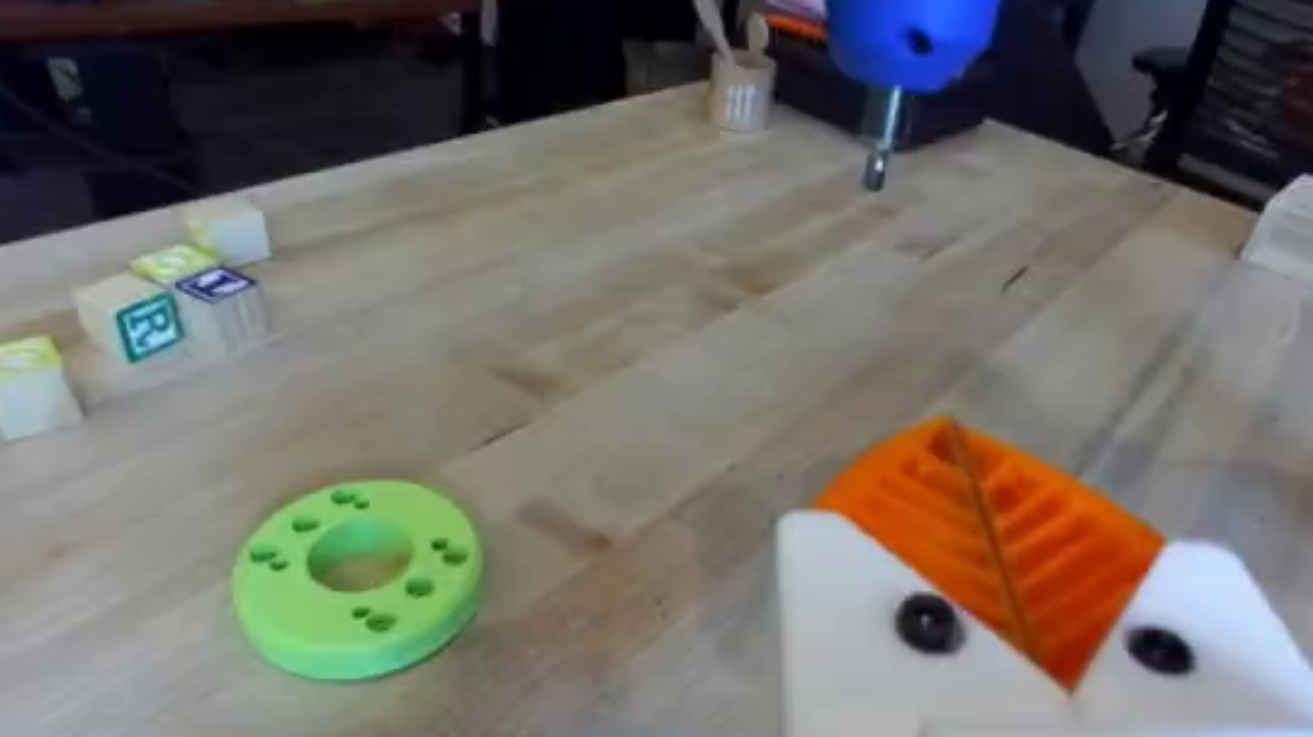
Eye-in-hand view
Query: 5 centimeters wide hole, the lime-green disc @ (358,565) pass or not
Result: Nope
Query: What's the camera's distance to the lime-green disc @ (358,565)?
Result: Roughly 36.2 centimeters
